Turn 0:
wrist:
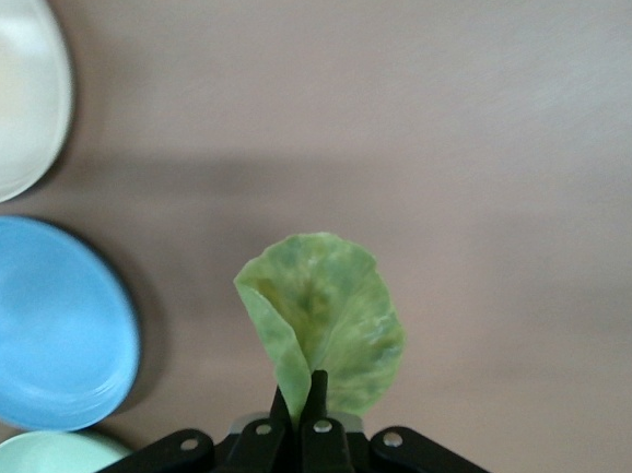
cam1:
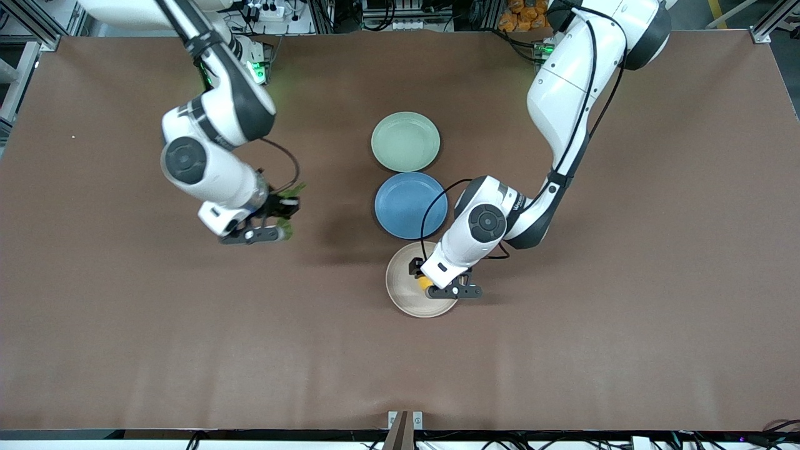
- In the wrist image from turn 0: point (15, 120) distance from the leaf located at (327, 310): 325 mm
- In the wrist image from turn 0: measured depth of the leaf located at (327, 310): 156 mm
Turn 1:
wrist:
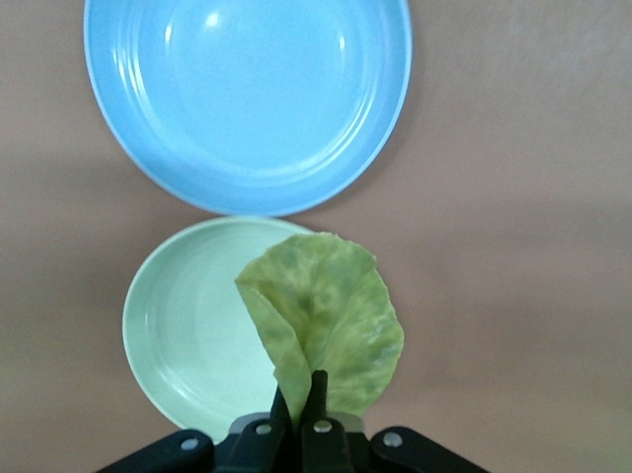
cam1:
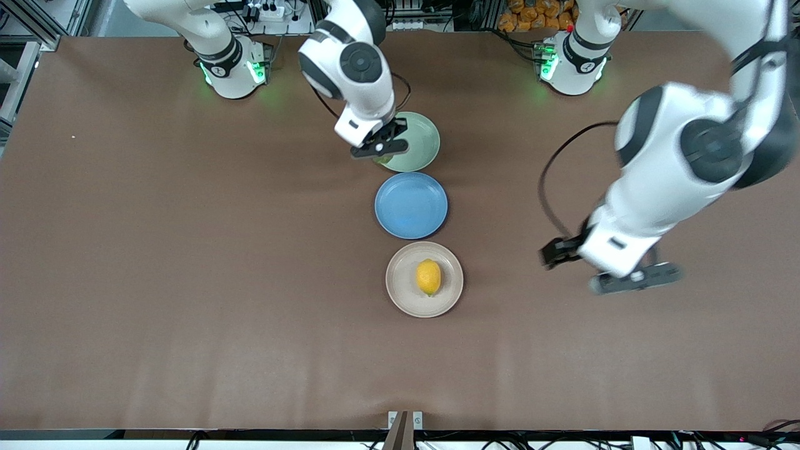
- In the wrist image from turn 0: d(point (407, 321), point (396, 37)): 206 mm
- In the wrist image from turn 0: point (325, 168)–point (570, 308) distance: 209 mm
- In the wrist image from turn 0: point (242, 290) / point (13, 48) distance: 315 mm
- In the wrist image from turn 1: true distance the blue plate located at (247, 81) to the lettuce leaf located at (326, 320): 189 mm
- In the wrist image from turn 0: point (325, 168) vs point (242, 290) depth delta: 166 mm
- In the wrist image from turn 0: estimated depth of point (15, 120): 339 mm
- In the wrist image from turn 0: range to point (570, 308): 306 mm
